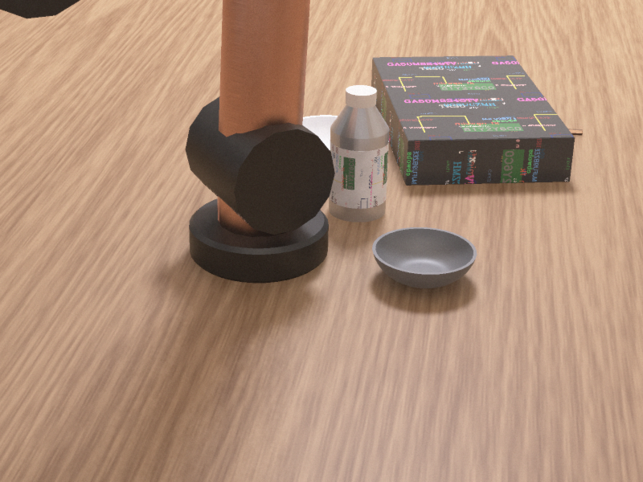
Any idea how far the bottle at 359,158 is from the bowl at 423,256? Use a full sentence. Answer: The bottle at 359,158 and the bowl at 423,256 sit about 12.1 cm from each other.
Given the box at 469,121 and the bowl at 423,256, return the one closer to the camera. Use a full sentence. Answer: Of the bowl at 423,256 and the box at 469,121, the one nearer the lens is the bowl.
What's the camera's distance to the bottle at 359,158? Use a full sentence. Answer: In this image, the depth of the bottle at 359,158 is roughly 122.3 cm.
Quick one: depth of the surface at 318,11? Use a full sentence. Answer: Looking through the camera, the surface at 318,11 is about 191.7 cm away.
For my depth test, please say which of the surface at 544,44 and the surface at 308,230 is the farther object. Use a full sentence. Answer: Of the pair the surface at 544,44 and the surface at 308,230, the one farther out is the surface at 544,44.
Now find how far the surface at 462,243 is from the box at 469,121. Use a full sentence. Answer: Between the box at 469,121 and the surface at 462,243, the distance is 24.4 cm.
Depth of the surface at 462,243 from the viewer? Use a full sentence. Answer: The range from the camera to the surface at 462,243 is 116.2 cm.
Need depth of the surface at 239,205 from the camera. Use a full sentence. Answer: The surface at 239,205 sits 109.3 cm from the camera.
